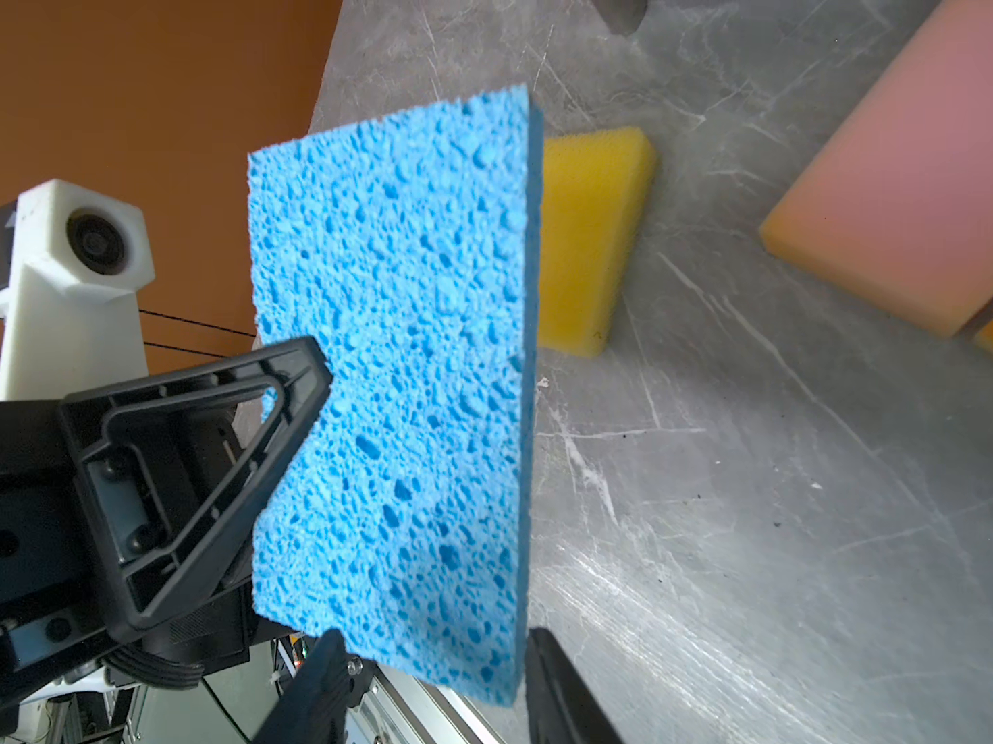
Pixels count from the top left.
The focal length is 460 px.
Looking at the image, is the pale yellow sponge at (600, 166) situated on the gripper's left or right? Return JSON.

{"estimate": "right"}

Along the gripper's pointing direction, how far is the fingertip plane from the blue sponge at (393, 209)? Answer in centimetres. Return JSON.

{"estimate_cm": 4.5}

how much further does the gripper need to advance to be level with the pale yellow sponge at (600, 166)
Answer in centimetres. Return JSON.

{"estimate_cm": 20.5}

